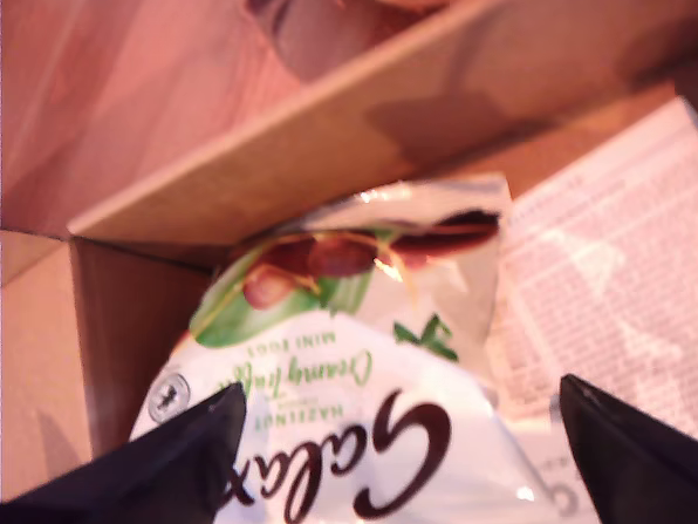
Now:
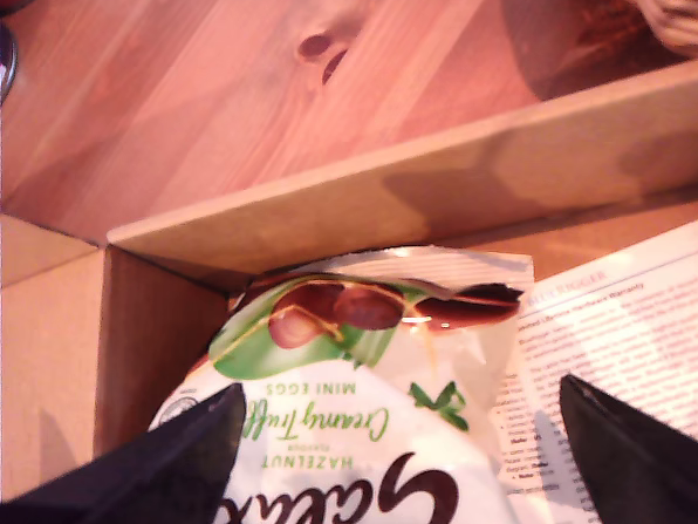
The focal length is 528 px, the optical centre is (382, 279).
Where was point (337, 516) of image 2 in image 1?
[335, 465]
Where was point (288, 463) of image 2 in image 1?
[280, 421]
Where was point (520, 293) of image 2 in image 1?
[497, 215]
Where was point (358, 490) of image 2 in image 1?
[352, 436]
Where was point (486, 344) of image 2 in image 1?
[467, 272]
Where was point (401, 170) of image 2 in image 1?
[343, 103]
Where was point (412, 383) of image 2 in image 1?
[395, 323]
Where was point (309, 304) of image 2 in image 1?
[282, 262]
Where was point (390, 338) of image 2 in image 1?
[367, 282]
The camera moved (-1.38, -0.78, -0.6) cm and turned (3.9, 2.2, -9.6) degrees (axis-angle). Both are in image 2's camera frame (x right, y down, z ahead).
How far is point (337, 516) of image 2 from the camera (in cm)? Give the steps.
Same point in image 1: (335, 465)
Lens distortion: small
Corrected for the turn = (335, 465) rotated by (-3.9, -2.2, 9.6) degrees = (279, 495)
Parallax in x = 279 - 337 = -58 px
Pixels from centre = 279 - 382 = -103 px
Depth = (focal length × move right - pixels from centre × move ahead) / parallax = (528 × (-1.38) - (-103) × (-0.6)) / (-58) = (-728.64 - 61.8) / (-58) = -790.44 / (-58) = 13.6 cm
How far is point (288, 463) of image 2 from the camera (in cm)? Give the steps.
Same point in image 1: (280, 421)
Lens distortion: small
Corrected for the turn = (280, 421) rotated by (-3.9, -2.2, 9.6) degrees = (231, 440)
Parallax in x = 231 - 288 = -57 px
Pixels from centre = 231 - 382 = -151 px
Depth = (focal length × move right - pixels from centre × move ahead) / parallax = (528 × (-1.38) - (-151) × (-0.6)) / (-57) = (-728.64 - 90.6) / (-57) = -819.24 / (-57) = 14.4 cm
